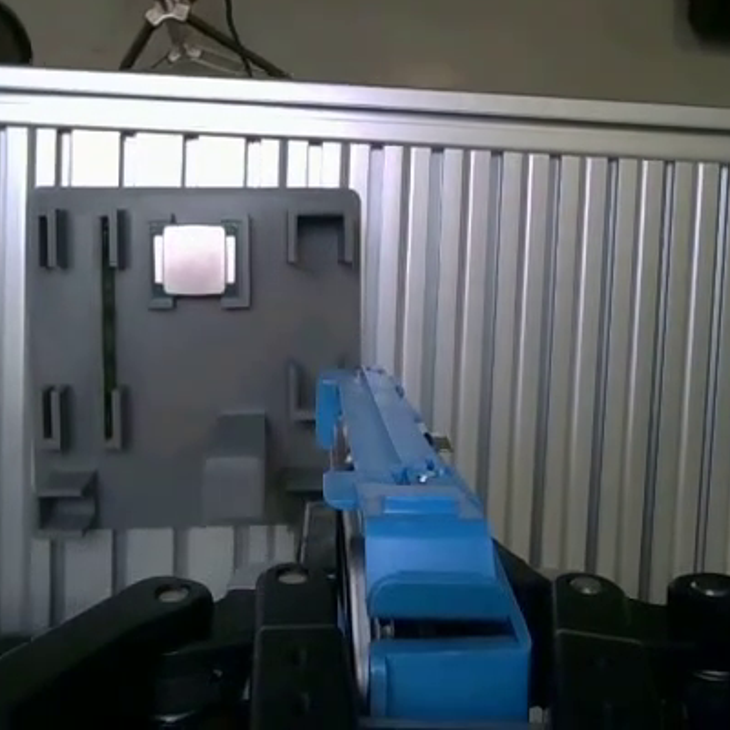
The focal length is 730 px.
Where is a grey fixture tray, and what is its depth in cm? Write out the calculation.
Location: (190, 311)
Endpoints: (193, 190), (193, 524)
Size in the image = 524 − 190 = 334 px
Physical size ≈ 20.9 cm
Depth = focal length × physical size ÷ size in the image = 730 × 20.9 ÷ 334 = 45.7 cm
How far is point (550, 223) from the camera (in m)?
0.496
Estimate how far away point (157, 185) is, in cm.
46.4
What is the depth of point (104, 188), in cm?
45.0
